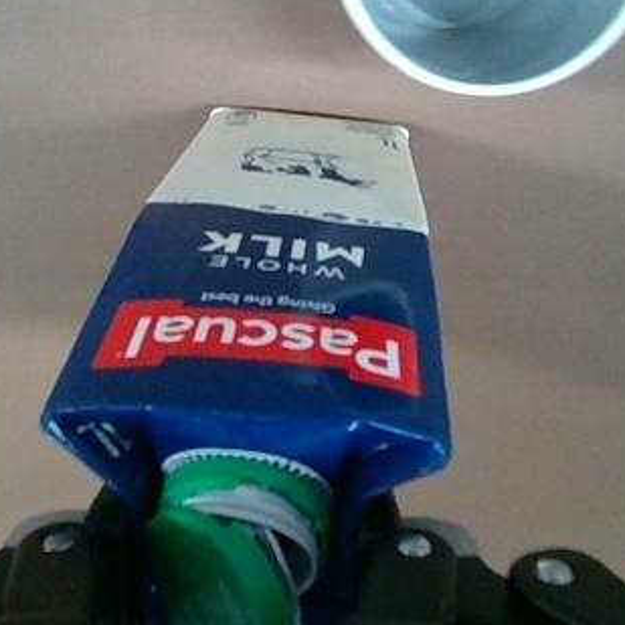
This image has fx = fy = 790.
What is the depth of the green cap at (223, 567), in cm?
12.6
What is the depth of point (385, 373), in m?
0.130
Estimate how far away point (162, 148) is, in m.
0.316
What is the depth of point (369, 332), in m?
0.140
